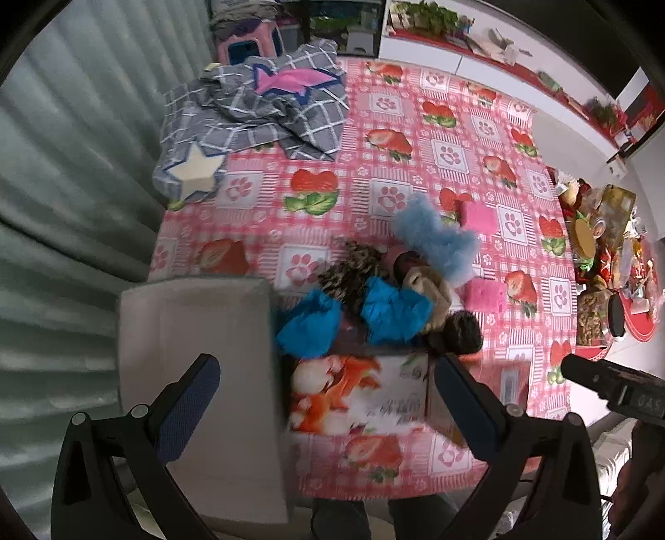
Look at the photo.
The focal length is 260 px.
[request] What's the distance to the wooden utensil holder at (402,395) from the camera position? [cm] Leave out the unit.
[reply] no wooden utensil holder in this image
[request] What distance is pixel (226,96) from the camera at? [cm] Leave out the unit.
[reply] 32.5
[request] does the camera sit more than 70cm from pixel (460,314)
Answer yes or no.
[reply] no
